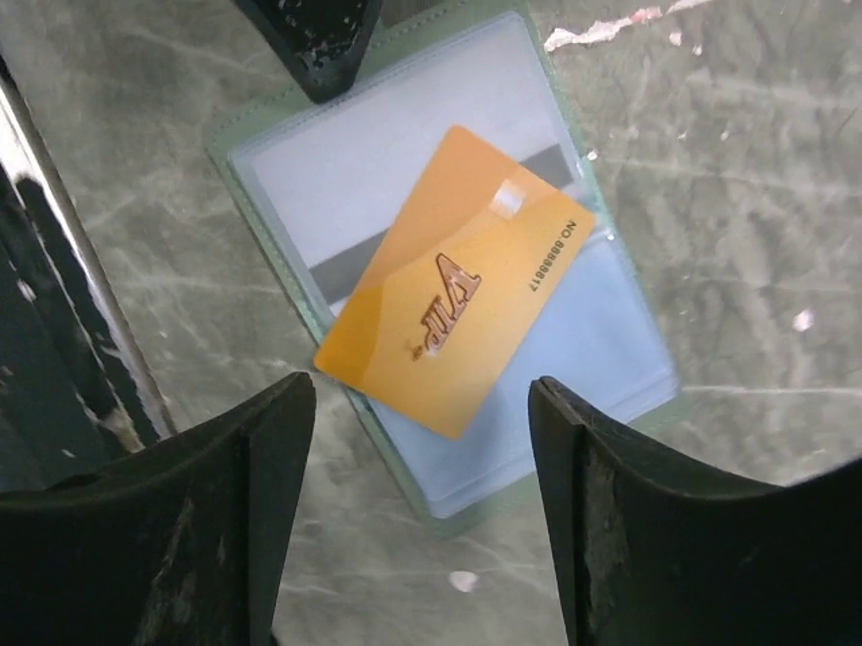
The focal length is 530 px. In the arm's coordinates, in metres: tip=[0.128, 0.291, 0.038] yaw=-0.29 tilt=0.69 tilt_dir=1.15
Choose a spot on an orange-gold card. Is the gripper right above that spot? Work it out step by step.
Orange-gold card: pixel (480, 245)
Spot straight below the gripper: (424, 358)
Gap right in the picture ≈ 0.017 m
Gap up in the picture ≈ 0.036 m
Picture right, in the arm's axes = (cos(yaw), sin(yaw)) = (cos(-0.29), sin(-0.29)) = (0.958, -0.286)
Picture up, in the arm's axes = (-sin(yaw), cos(yaw)) = (0.286, 0.958)
Move = gap right × picture right + gap up × picture up = 0.017 × (0.958, -0.286) + 0.036 × (0.286, 0.958) = (0.027, 0.030) m
Target = tip + move = (0.128, 0.291) + (0.027, 0.030) = (0.155, 0.321) m
Length of the move = √(0.027² + 0.030²) = 0.040 m
Lined up (within 0.02 m)? 0.040 ≥ 0.02, so no
